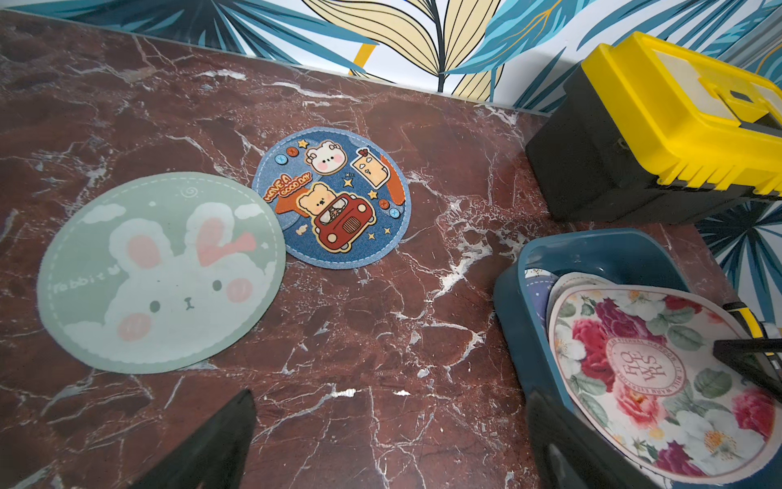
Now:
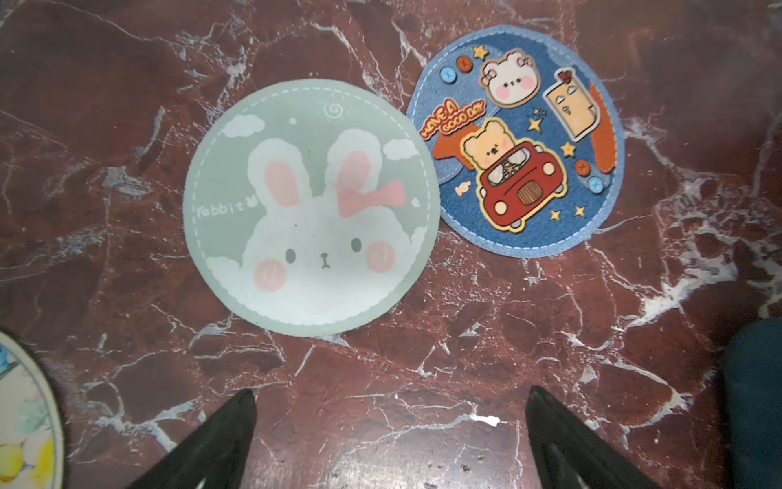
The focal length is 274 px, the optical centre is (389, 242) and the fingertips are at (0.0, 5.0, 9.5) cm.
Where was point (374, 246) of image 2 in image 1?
[233, 283]
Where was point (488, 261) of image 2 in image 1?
[329, 275]
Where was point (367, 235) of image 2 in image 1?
[226, 276]
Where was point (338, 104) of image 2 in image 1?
[193, 187]
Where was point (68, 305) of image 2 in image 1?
out of view
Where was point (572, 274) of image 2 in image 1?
[391, 272]
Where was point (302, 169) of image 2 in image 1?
[163, 238]
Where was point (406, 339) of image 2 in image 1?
[269, 349]
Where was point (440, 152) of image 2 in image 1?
[281, 209]
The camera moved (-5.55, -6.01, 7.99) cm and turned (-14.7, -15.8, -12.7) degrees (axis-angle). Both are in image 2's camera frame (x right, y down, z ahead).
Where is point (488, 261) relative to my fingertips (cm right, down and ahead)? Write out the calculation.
Match in image 1: (329, 275)
Lens distortion: small
Corrected for the turn = (329, 275) rotated by (14.7, 15.8, 12.7) degrees = (407, 199)
Parallax in x = 407 - 488 = -81 px
Pixels from centre = 407 - 389 = 18 px
Depth = (focal length · move right - pixels from centre · move ahead) / parallax = (274 · (-5.55) - 18 · 7.99) / (-81) = (-1520.7 - 143.82) / (-81) = -1664.52 / (-81) = 20.5 cm
Right of the camera = (x - centre x) · depth / focal length = (488 - 389) · 20.5 / 274 = 7.4 cm
Down from the camera = (y - centre y) · depth / focal length = (261 - 242) · 20.5 / 274 = 1.4 cm
Offset = (right, down, depth) - fingertips = (7.4, 1.4, 20.5) - (0.0, 5.0, 9.5) = (7.4, -3.6, 11.0) cm
Between the fingers? no
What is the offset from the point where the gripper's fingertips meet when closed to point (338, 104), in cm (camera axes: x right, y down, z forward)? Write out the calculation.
Match in image 1: (193, 187)
Lens distortion: small
Corrected for the turn = (193, 187) rotated by (14.7, 15.8, 12.7) degrees = (300, 88)
Parallax in x = 300 - 338 = -38 px
Pixels from centre = 300 - 389 = -89 px
Depth = (focal length · move right - pixels from centre · move ahead) / parallax = (274 · (-5.55) - (-89) · 7.99) / (-38) = (-1520.7 - (-711.11)) / (-38) = -809.59 / (-38) = 21.3 cm
Right of the camera ≈ -4.0 cm
Down from the camera ≈ -10.1 cm
Offset = (right, down, depth) - fingertips = (-4.0, -10.1, 21.3) - (0.0, 5.0, 9.5) = (-4.0, -15.1, 11.8) cm
Between the fingers? no
